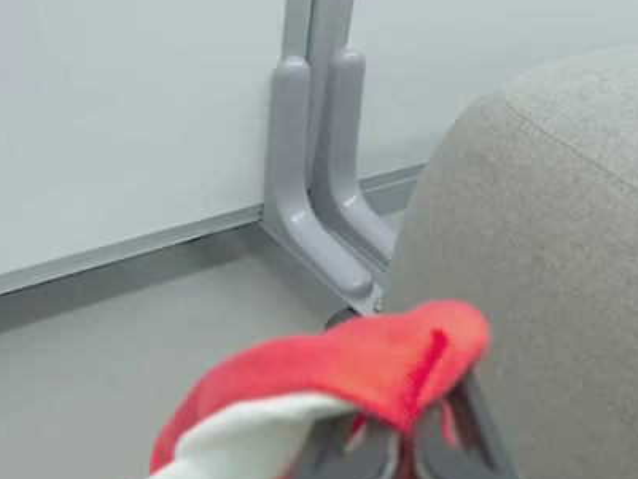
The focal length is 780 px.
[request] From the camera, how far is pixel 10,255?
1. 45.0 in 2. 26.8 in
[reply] 2
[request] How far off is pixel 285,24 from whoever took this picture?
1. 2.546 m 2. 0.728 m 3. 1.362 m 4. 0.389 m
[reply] 2
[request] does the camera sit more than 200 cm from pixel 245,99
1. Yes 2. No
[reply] 2
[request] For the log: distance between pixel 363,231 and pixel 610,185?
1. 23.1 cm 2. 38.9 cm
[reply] 2
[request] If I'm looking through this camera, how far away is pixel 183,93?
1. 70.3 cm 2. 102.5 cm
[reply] 1
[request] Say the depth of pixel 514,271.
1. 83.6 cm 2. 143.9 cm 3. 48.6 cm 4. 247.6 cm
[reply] 3
